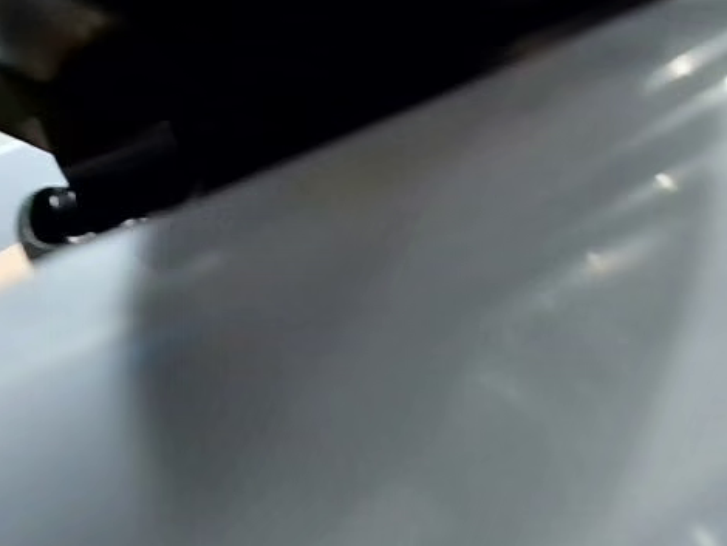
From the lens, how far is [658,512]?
5.62 inches

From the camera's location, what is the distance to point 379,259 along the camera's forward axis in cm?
12.0

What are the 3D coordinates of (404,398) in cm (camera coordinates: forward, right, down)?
(14.9, 1.3, 4.0)

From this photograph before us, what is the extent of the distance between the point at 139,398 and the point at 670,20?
0.563ft

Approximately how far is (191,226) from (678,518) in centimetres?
16.0

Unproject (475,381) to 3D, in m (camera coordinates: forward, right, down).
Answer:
(0.161, 0.038, 0.037)

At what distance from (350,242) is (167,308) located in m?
0.045

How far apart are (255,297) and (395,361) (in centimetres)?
4.1

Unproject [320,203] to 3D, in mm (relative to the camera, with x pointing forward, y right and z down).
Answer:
(103, -10, -16)

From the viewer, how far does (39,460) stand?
0.347ft

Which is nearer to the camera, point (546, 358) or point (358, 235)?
point (358, 235)

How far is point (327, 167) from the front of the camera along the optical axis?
10.1 cm

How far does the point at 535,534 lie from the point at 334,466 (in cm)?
7.1

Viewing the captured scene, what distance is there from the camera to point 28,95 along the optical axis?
3.72 inches

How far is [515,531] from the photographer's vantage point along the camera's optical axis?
139 mm

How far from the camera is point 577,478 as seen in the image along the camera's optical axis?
148 millimetres

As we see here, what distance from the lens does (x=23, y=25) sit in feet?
0.282

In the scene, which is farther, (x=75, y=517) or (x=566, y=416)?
(x=566, y=416)

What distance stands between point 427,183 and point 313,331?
54 millimetres

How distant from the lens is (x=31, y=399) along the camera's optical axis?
0.367ft

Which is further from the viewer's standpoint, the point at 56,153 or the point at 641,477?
the point at 641,477
